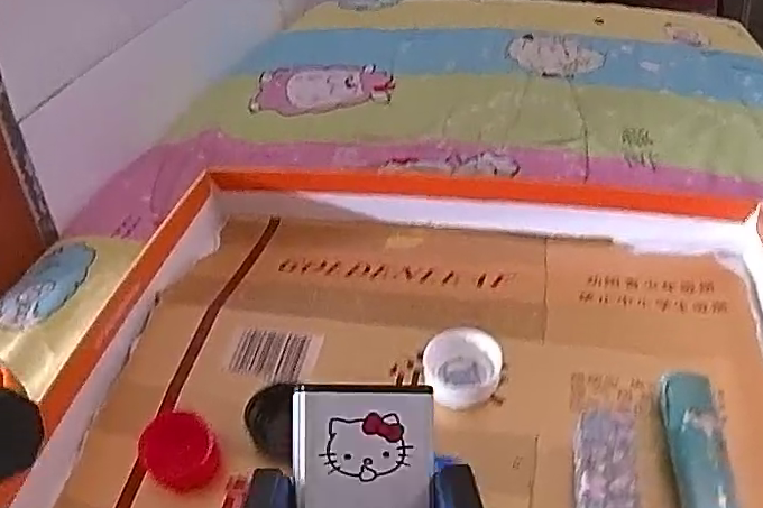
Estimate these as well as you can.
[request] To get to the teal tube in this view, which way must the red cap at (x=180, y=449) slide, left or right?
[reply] Right.
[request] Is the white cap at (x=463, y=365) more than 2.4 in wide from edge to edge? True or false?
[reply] False.
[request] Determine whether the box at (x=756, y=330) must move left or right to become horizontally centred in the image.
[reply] Left.
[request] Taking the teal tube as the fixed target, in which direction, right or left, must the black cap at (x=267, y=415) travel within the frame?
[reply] Right.
